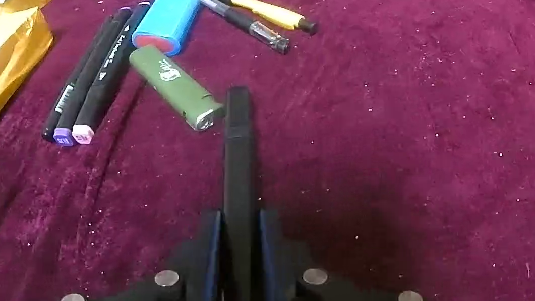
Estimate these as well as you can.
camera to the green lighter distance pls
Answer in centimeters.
17 centimetres
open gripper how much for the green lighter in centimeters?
2 centimetres
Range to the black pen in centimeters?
13 centimetres
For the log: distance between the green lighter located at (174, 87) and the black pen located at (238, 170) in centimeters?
7 centimetres
